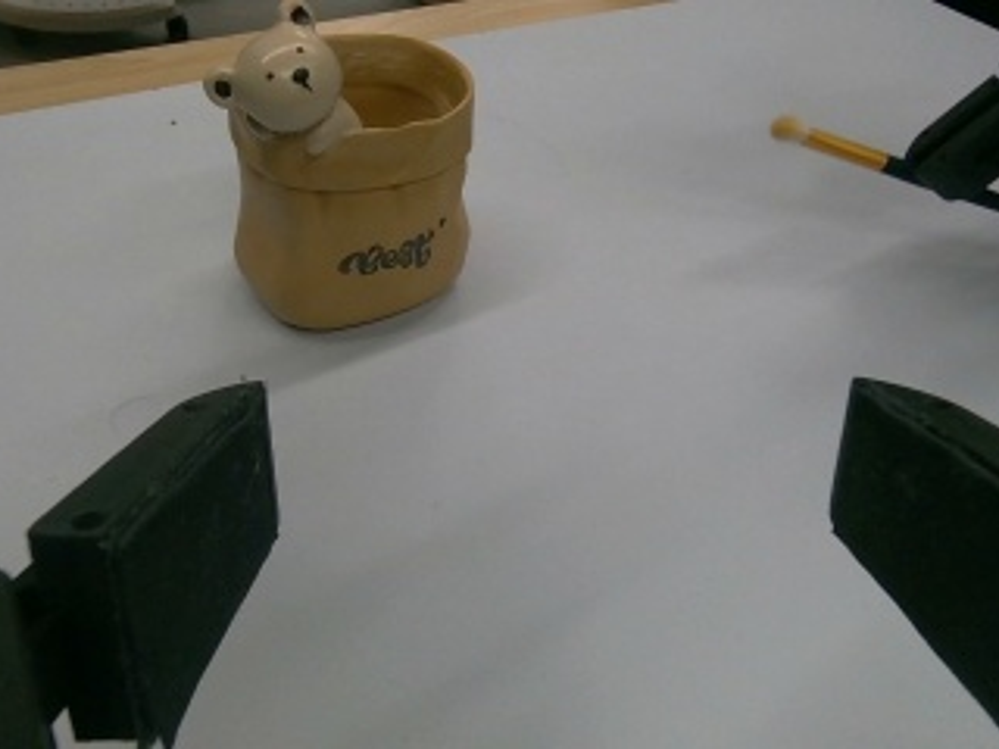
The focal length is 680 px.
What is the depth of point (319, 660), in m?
0.172
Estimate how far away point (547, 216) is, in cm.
30.7
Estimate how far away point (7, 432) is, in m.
0.208
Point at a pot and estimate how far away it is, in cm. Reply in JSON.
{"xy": [348, 204], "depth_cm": 20.9}
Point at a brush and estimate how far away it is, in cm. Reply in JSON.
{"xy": [835, 148], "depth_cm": 26.5}
